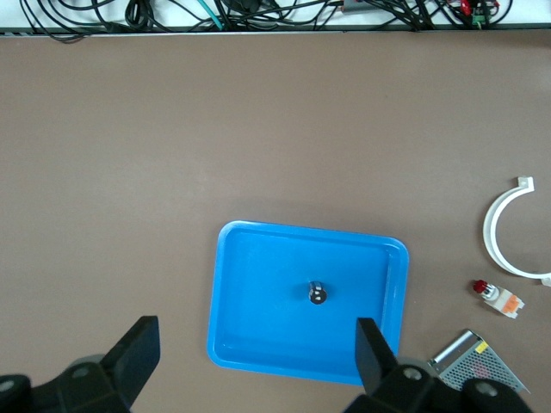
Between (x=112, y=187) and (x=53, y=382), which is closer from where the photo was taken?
(x=53, y=382)

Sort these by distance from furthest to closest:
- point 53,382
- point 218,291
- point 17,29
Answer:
point 17,29 > point 218,291 > point 53,382

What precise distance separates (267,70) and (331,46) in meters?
0.127

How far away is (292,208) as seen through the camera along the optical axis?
2.006 feet

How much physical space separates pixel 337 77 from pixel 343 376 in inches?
21.12

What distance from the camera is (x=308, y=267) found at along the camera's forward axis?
60.9 centimetres

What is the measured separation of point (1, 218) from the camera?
2.047ft

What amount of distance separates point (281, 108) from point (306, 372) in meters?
0.476

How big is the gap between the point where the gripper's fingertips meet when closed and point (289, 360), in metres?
0.487

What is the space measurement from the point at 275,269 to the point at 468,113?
454mm

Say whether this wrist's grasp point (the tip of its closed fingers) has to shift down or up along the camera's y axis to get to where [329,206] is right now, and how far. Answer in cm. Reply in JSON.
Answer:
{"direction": "up", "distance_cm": 7.0}

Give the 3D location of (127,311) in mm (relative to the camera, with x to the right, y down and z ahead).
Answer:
(-281, 190, 619)

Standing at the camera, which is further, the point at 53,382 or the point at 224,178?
the point at 224,178

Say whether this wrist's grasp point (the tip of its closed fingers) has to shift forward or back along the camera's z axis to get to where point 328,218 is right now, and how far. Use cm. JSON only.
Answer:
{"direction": "forward", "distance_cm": 44.6}

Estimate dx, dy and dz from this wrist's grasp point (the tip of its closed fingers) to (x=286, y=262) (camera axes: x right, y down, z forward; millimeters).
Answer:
(25, 34, 445)

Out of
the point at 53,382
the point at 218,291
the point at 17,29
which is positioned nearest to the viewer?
the point at 53,382

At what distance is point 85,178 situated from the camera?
0.620m

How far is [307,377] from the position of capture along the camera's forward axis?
58.6 cm

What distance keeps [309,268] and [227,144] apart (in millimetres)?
272

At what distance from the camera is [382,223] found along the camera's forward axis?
1.993ft

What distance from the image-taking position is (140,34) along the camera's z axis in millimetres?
616

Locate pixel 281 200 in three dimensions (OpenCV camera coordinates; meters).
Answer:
(0.005, -0.017, 0.612)

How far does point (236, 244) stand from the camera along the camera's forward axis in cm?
60.9

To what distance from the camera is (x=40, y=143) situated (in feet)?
2.039

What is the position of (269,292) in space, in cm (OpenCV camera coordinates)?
(-1.7, 15.1, 61.1)

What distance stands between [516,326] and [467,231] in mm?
196
